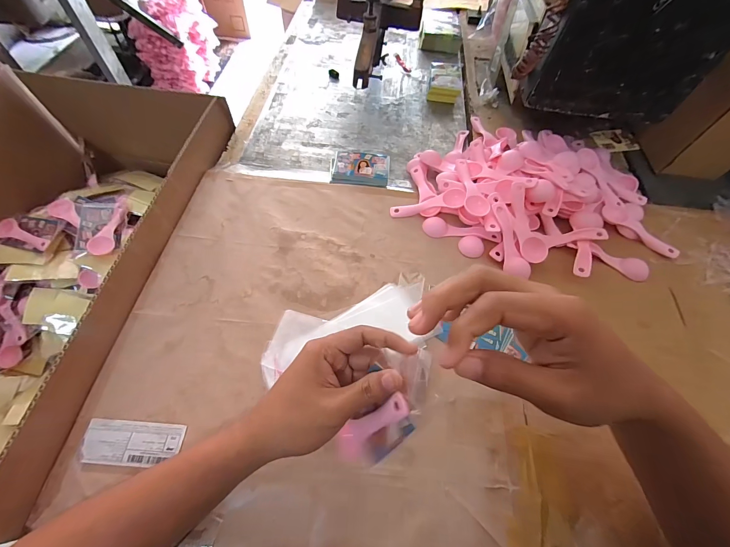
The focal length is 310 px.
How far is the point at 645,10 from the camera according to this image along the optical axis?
354mm

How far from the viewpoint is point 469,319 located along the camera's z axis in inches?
7.05

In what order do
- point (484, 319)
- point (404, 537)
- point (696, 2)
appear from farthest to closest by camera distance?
point (696, 2) > point (404, 537) > point (484, 319)

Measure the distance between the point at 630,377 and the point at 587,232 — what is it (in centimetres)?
32.3

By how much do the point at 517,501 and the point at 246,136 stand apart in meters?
0.653

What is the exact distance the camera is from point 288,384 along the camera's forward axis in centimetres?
25.6

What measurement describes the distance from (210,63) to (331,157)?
2333 millimetres

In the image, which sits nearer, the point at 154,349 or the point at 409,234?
the point at 154,349

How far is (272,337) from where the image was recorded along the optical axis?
0.373 m

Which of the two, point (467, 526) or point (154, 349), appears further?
point (154, 349)

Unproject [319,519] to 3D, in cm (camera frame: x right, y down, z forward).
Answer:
(-4.2, 23.2, 29.6)

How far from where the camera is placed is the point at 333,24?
0.827m

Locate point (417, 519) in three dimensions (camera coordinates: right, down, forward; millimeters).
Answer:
(49, 230, 293)

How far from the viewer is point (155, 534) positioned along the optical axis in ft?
0.790

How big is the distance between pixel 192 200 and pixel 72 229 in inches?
10.12

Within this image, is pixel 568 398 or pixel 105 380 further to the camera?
pixel 105 380

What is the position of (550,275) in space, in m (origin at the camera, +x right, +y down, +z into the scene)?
(0.249, 0.003, 0.423)

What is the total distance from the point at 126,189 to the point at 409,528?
2.338ft

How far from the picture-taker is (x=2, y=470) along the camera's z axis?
266mm

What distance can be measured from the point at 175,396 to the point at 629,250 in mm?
630

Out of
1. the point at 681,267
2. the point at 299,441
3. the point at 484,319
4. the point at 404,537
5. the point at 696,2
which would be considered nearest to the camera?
the point at 484,319

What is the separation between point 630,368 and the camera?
18.8 centimetres

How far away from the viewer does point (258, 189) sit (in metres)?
0.496
